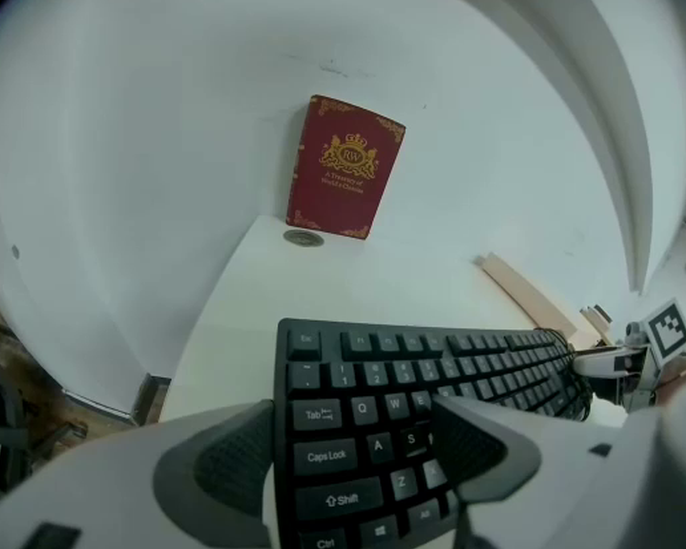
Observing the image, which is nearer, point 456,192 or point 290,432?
point 290,432

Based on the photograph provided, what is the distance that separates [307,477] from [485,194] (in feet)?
1.95

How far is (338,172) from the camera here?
1.079ft

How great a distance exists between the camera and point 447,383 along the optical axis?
0.10 meters

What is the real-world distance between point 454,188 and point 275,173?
376 millimetres

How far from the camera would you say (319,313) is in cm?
19.7

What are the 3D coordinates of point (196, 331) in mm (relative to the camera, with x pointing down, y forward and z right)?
(43, 139, -120)

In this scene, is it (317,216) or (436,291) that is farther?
(317,216)

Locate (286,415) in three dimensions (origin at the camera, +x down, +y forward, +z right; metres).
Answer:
(0.069, 0.084, -0.029)

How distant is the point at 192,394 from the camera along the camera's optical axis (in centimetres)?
9.8

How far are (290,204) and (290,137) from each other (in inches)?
4.74

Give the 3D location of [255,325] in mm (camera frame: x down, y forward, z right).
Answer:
(43, 163, -76)

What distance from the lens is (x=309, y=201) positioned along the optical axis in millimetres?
347

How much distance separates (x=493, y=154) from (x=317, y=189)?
0.42m

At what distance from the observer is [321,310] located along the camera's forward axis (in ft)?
0.66

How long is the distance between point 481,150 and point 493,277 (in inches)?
12.62

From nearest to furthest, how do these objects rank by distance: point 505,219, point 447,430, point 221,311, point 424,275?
point 447,430, point 221,311, point 424,275, point 505,219

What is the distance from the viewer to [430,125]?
0.34 m

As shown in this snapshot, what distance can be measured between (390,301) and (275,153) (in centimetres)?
32.1

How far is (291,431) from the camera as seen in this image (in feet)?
0.25

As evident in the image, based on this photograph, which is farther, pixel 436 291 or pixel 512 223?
pixel 512 223

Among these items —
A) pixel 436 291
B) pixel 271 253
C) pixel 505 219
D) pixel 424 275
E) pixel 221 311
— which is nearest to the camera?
pixel 221 311

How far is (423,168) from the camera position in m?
0.38
